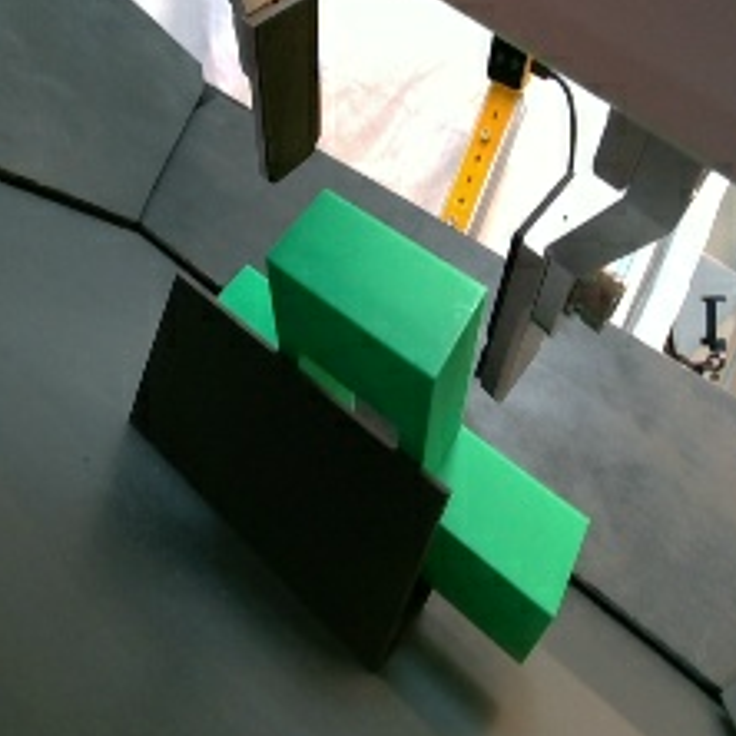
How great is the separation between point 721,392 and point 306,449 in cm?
41.0

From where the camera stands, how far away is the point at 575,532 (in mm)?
176

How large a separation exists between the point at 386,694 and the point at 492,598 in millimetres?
47

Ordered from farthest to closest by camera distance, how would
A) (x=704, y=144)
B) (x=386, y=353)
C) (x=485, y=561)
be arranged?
(x=485, y=561) → (x=386, y=353) → (x=704, y=144)

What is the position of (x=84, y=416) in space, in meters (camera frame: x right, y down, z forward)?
(-0.104, 0.013, 0.186)

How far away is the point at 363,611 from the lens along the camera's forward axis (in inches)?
6.46

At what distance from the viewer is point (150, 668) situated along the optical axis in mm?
117

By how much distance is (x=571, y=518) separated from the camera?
17.8 cm

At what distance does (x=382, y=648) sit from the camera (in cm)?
16.2

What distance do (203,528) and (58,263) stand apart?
20.6cm

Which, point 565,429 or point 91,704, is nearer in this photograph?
point 91,704

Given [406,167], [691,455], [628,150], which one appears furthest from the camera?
[406,167]

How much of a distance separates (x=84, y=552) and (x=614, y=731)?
21.0cm

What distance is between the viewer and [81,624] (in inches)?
4.57

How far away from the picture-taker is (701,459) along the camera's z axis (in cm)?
40.5

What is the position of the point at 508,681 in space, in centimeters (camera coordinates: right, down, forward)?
(5.5, 9.1, 20.4)

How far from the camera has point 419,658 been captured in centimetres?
18.3

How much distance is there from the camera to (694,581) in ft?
1.172

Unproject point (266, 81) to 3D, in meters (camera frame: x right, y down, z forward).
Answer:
(-0.028, -0.059, 0.139)

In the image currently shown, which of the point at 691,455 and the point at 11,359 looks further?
the point at 691,455

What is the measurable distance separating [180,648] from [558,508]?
124 mm

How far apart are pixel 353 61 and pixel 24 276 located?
49.8 cm

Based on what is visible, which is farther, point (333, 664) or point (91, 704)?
point (333, 664)
